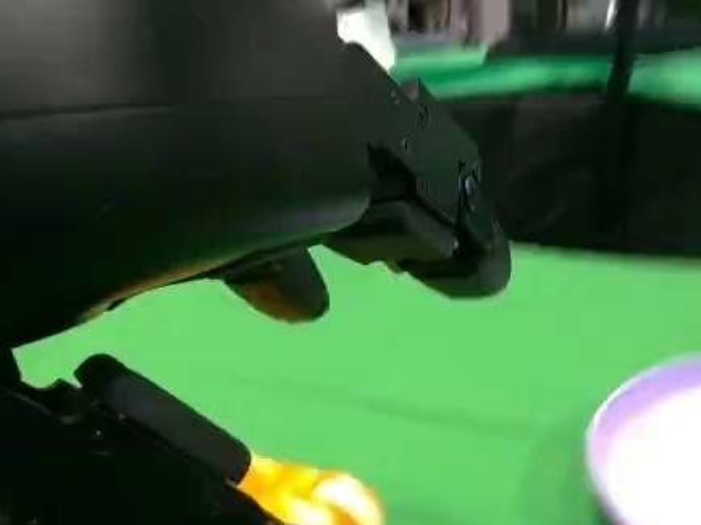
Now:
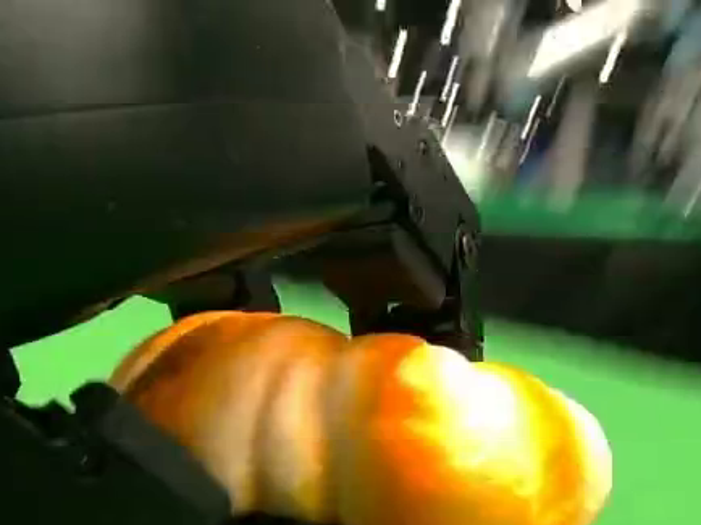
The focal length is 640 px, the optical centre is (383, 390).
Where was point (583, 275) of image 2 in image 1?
[497, 129]
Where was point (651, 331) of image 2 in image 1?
[565, 175]
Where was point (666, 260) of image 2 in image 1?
[569, 104]
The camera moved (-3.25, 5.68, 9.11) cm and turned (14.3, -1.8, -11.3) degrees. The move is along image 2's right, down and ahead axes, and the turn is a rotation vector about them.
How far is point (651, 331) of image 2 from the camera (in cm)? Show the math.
Match in image 1: (565, 175)
Lens distortion: small
Corrected for the turn = (565, 175) rotated by (-14.3, 1.8, 11.3) degrees = (601, 380)
Shift in x = 601 - 651 = -50 px
Pixels from centre = 601 - 383 = 218 px
Depth = (focal length * move right - pixels from centre * move ahead) / shift = (640 * (-3.25) - 218 * 9.11) / (-50) = (-2080 - 1985.98) / (-50) = -4065.98 / (-50) = 81.3 cm
